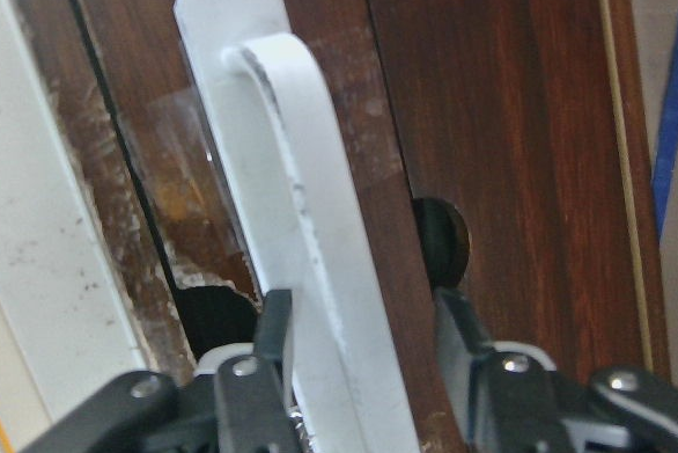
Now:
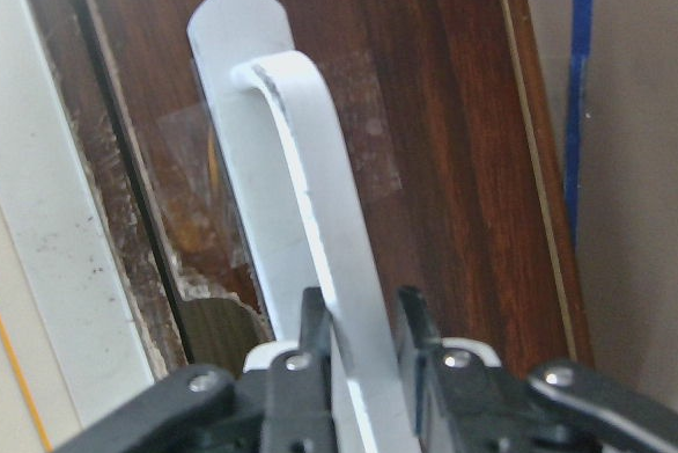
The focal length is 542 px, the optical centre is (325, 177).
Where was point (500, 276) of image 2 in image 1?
[575, 278]
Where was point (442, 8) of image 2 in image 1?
out of view
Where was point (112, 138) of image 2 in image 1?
[105, 117]
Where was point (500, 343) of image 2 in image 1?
[571, 354]
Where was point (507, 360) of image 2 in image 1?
[578, 375]
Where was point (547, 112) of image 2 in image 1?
[639, 81]
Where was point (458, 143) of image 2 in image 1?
[535, 119]
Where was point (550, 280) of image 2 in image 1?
[629, 282]
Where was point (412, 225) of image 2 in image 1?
[477, 220]
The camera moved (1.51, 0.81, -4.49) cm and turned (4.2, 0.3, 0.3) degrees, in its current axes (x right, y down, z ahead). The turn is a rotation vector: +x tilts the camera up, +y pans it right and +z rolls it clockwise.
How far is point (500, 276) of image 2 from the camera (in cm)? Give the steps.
Same point in image 1: (575, 278)
Lens distortion: small
Without the rotation = (575, 278) rotated by (-4.2, -0.3, -0.3) degrees = (576, 318)
Shift in x = 576 - 500 = 76 px
Pixels from centre = 576 - 325 = 251 px
Depth = (focal length * move right - pixels from centre * move ahead) / shift = (542 * 1.51 - 251 * (-4.49)) / 76 = (818.42 - (-1126.99)) / 76 = 1945.41 / 76 = 25.6 cm
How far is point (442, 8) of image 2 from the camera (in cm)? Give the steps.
Same point in image 1: out of view, so can't triangulate
Depth by eye ~ 23.6 cm
